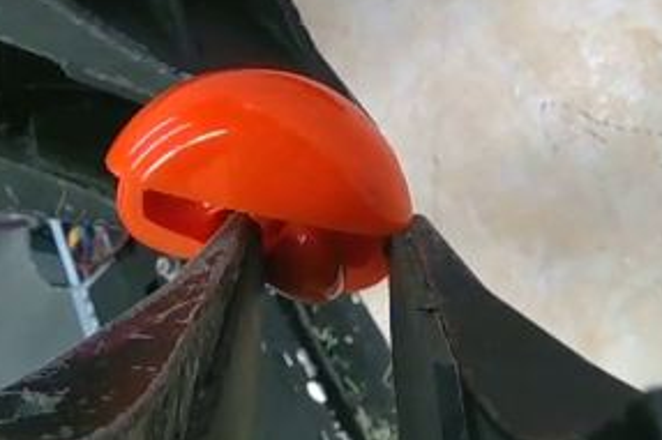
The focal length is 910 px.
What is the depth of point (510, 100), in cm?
41.7
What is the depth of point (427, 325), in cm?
9.6
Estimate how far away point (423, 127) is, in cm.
44.1
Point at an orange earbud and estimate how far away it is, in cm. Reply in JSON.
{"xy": [257, 143], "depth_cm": 13.0}
